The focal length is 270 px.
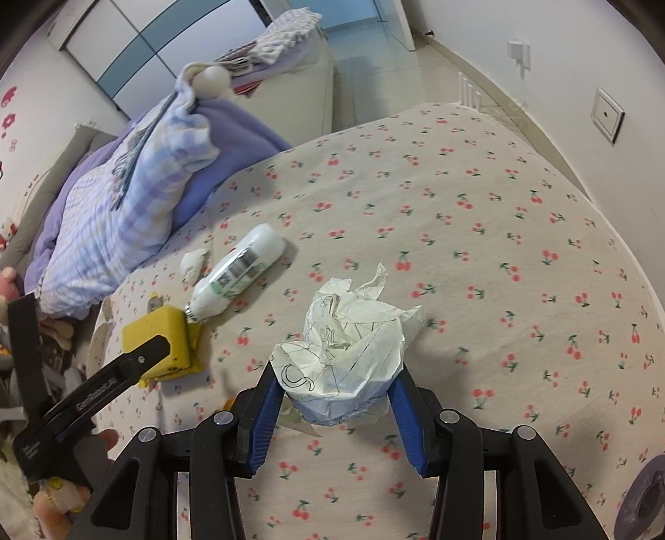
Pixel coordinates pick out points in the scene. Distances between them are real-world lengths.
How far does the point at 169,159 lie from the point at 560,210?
41.2cm

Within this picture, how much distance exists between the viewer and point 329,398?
9.6 centimetres

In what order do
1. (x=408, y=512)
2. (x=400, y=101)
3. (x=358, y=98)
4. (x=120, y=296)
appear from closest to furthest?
(x=408, y=512)
(x=120, y=296)
(x=400, y=101)
(x=358, y=98)

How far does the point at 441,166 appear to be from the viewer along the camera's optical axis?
24.9cm

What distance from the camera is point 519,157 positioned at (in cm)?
22.3

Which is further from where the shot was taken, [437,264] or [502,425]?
[437,264]

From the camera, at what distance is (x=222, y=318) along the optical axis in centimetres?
24.9

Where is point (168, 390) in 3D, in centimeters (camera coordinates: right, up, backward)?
(-18.3, -12.7, -23.5)

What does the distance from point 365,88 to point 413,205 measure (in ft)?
4.032

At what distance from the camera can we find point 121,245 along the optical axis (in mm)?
328

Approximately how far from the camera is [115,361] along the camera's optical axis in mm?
125

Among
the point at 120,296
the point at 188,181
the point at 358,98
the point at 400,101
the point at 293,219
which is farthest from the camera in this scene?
the point at 358,98

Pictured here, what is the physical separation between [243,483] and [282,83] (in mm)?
694

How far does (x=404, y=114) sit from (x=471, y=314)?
28.4cm

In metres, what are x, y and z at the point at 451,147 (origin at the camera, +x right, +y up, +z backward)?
(0.131, 0.141, -0.259)

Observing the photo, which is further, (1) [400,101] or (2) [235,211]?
(1) [400,101]

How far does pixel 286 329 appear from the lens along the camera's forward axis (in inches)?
8.65

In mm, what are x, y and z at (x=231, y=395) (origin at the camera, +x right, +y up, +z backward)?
(-89, -108, -206)

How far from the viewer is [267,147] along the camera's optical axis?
12.84 inches

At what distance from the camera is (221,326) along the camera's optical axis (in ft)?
0.806

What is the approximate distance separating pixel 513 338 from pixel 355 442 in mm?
134

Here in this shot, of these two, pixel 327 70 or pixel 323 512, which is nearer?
pixel 323 512

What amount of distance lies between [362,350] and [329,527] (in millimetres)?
153
